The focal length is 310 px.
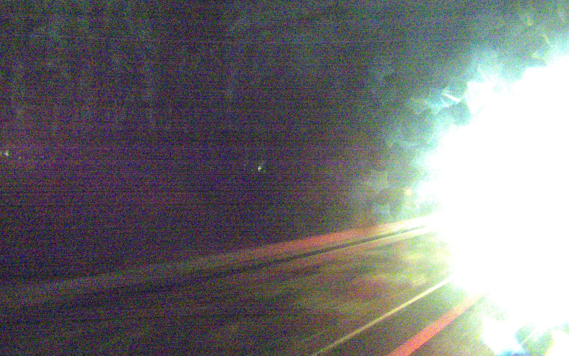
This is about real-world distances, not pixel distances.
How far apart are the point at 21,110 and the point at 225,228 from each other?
2418 centimetres

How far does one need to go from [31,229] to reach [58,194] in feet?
3.88

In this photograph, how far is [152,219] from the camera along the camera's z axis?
6010mm

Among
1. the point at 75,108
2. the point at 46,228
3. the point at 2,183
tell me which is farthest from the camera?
the point at 2,183

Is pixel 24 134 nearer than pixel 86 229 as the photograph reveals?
No

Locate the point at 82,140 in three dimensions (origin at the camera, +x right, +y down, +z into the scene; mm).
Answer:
(-7920, -1422, 12134)

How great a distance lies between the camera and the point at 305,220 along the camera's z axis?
7.75m

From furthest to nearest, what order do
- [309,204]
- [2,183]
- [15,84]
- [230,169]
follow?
[2,183] → [15,84] → [230,169] → [309,204]

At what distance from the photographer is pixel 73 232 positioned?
19.5 ft

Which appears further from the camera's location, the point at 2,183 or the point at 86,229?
the point at 2,183

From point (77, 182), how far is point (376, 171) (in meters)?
7.27

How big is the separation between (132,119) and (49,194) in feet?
175

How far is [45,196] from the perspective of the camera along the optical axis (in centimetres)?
535

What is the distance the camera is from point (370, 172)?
8927 millimetres

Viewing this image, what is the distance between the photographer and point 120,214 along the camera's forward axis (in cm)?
557

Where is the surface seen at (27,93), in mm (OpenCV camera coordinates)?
(-22664, -7208, 27087)

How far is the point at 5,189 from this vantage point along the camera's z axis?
29.7m

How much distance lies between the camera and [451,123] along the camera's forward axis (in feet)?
164

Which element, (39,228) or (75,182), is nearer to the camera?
(75,182)

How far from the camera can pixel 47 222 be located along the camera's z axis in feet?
20.3

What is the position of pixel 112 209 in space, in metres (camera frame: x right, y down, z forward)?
(-3.18, 0.56, 5.76)

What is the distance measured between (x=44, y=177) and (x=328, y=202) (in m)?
6.22

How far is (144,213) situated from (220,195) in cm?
954
